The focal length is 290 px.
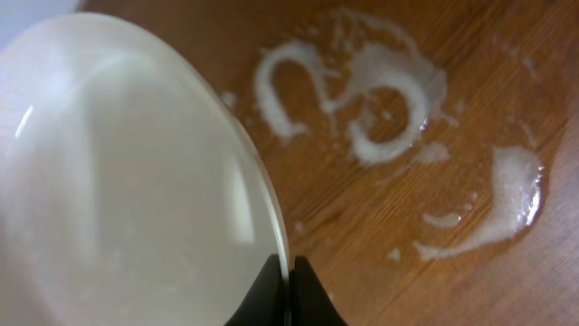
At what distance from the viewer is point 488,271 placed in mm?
210

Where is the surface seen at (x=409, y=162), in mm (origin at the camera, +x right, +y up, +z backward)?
(97, 0, -232)

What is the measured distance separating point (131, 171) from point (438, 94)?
0.217 meters

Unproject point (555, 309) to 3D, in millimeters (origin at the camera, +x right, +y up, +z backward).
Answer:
(180, -99, -196)

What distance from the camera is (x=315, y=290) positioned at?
6.9cm

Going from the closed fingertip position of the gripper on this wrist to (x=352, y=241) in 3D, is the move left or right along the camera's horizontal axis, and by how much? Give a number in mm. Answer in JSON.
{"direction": "right", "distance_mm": 55}

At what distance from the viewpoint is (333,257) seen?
25.0cm

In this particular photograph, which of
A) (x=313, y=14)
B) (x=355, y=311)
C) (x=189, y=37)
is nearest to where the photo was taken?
(x=355, y=311)

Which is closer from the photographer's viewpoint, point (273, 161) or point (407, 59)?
point (407, 59)

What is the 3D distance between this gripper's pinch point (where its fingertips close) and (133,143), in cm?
8.5

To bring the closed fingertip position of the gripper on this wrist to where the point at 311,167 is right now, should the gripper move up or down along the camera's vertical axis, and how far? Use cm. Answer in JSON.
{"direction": "up", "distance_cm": 3.0}

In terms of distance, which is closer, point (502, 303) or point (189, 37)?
point (502, 303)

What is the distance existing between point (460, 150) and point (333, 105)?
0.105 m

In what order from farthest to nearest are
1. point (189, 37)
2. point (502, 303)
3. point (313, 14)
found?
point (189, 37) → point (313, 14) → point (502, 303)

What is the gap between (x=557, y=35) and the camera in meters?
0.202

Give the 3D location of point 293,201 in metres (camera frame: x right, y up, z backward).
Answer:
(0.006, -0.035, -0.264)

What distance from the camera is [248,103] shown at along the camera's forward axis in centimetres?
28.5

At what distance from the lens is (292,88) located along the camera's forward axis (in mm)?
269

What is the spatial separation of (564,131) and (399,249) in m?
0.139

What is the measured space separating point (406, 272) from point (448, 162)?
91mm

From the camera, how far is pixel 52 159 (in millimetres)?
137

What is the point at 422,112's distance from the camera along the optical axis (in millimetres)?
230

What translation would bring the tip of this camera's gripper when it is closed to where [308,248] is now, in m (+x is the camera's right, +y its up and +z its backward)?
(0.019, -0.041, -0.163)

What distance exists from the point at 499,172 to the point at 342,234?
0.125 meters

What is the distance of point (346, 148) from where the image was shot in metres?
0.250

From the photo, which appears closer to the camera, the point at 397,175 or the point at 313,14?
the point at 397,175

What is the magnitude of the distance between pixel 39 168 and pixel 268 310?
140 millimetres
